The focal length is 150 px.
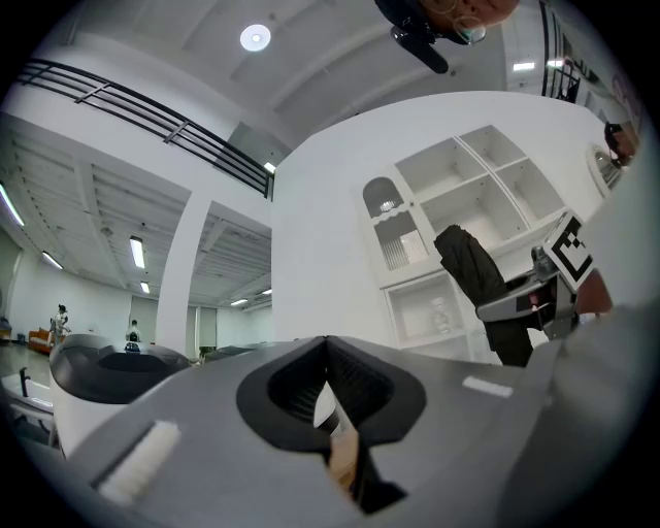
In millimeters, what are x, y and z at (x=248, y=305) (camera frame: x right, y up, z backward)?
(-2953, -1671, -5390)

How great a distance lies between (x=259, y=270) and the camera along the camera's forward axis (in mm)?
3507

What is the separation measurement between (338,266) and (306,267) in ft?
1.065

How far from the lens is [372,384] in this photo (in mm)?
63

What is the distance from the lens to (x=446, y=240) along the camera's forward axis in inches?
8.52

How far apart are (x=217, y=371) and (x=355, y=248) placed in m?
1.047

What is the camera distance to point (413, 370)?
0.059 m

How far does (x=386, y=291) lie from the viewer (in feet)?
2.098

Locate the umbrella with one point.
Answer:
[475, 273]

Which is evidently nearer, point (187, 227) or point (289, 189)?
point (187, 227)

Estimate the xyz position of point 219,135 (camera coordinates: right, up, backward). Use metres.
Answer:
(-1.920, 2.260, -1.992)

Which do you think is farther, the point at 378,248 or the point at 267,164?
the point at 267,164

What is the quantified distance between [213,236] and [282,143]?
107.54 inches

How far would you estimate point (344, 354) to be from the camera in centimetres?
8.3

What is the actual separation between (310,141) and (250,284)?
3.782 meters

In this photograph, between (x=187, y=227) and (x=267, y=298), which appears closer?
(x=187, y=227)

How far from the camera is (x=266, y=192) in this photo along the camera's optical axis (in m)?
2.259

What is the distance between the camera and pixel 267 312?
16.328ft
